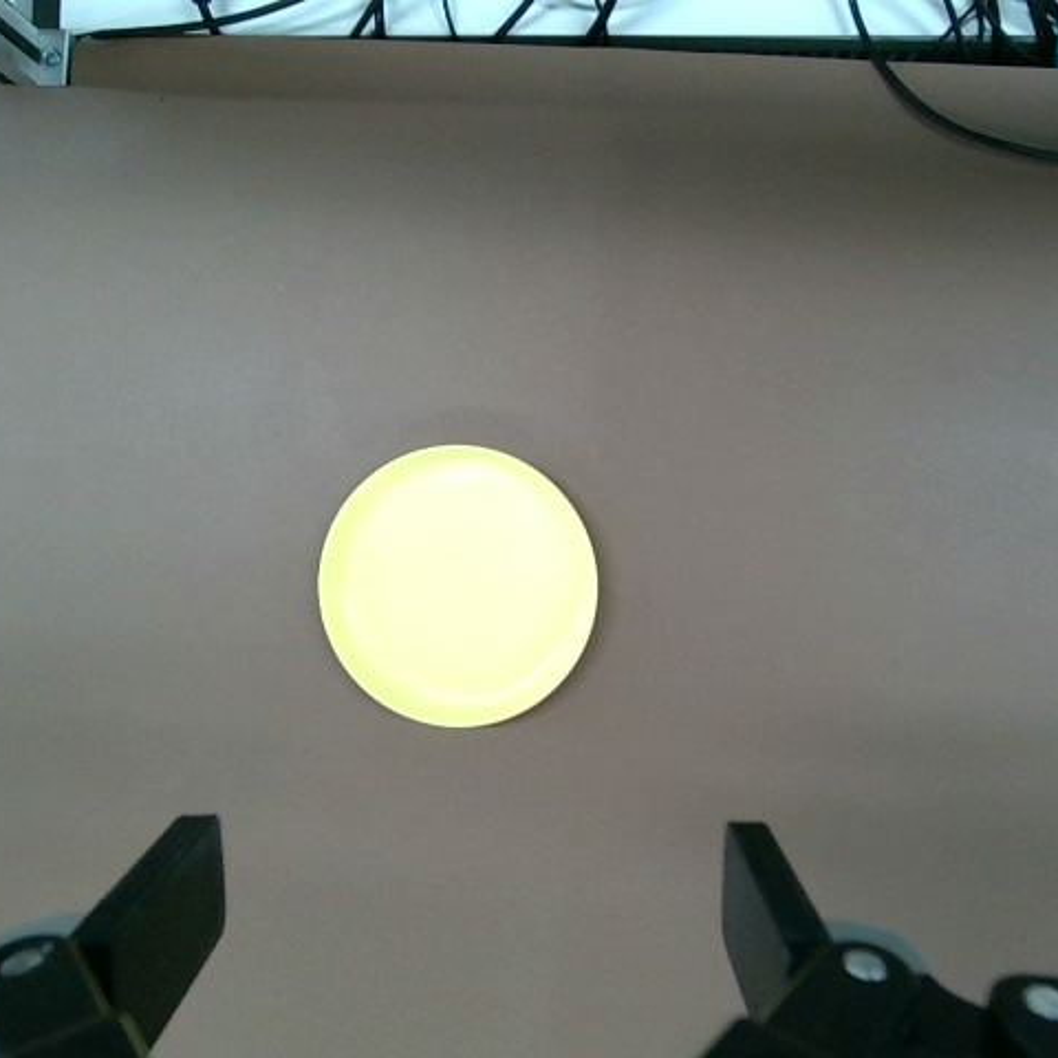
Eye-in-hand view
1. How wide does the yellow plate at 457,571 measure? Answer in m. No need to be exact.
About 0.19 metres.
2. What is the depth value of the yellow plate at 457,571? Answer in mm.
Approximately 575 millimetres.
